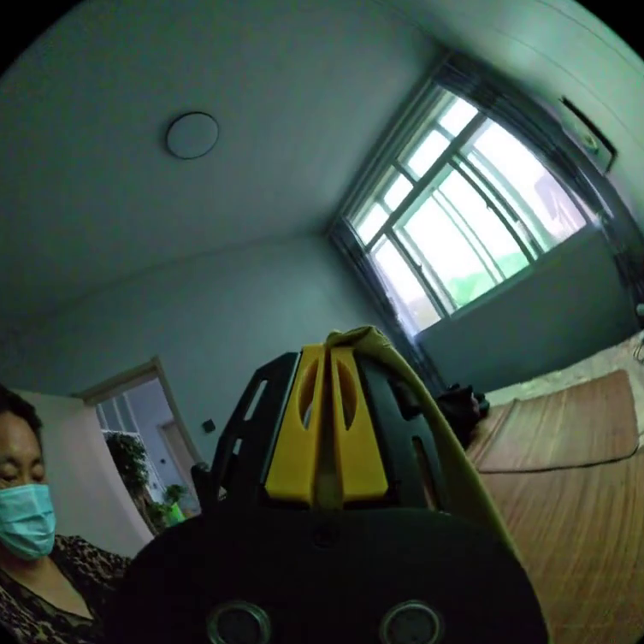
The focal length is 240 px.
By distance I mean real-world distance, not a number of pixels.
(1) What's the straight distance from pixel x=473, y=452 over to pixel x=531, y=434? Tell me briefly.
Solution: Looks like 0.347 meters.
(2) What's the straight distance from pixel x=368, y=518 over to pixel x=368, y=478? Tell me briefly.
Solution: Looks like 0.014 meters.
(3) What's the straight distance from pixel x=533, y=434 over to pixel x=534, y=396? Tell me briefly.
Solution: Looks like 0.435 meters.
(4) Out of pixel x=465, y=412 and pixel x=368, y=518, which is closer in? Tell me briefly.
Solution: Pixel x=368, y=518 is closest.
(5) Please report the distance between the lens and pixel x=534, y=396. Tell me briefly.
Solution: The depth is 1.125 meters.
(6) Which lies at a shorter distance from the camera: pixel x=533, y=434 or pixel x=368, y=478? Tell me briefly.
Solution: It looks like pixel x=368, y=478 is nearer.
(7) nearer the camera? pixel x=531, y=434 or pixel x=473, y=452
Tell me briefly.
Solution: Pixel x=531, y=434.
